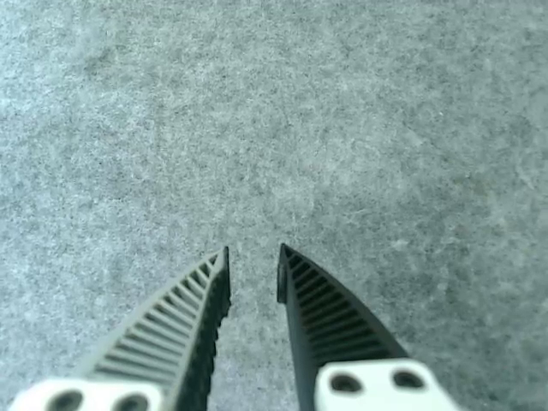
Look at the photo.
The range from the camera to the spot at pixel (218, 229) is 193 mm.
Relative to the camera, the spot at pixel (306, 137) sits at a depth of 198 mm.
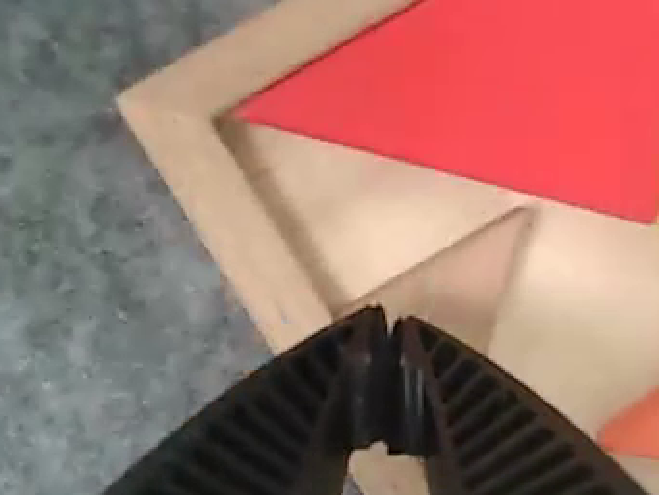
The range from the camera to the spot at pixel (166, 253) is 146 mm.
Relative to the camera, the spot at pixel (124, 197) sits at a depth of 144 mm.
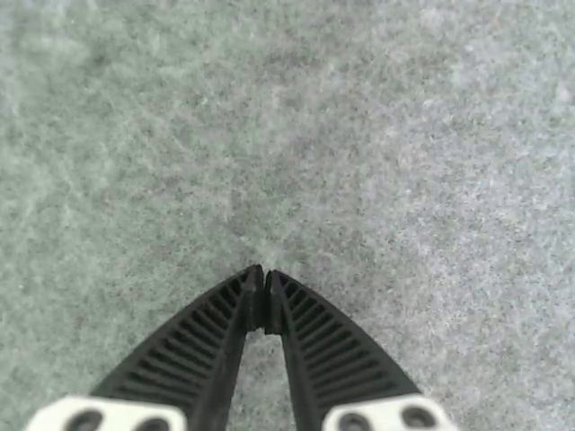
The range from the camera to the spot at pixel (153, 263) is 128 mm.
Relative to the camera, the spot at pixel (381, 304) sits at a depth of 138 mm.
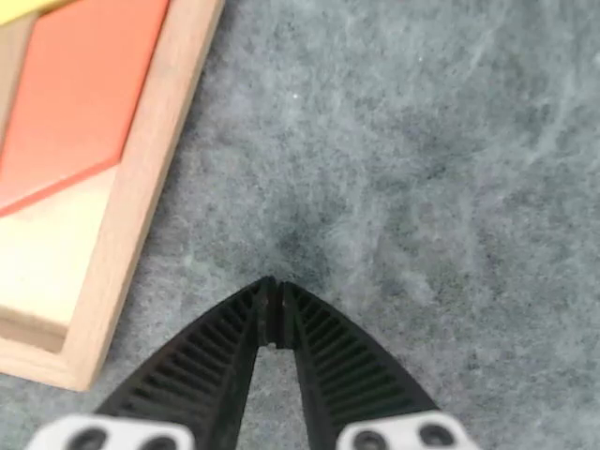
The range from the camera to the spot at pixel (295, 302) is 113 mm.
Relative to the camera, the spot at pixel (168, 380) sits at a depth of 84 mm.
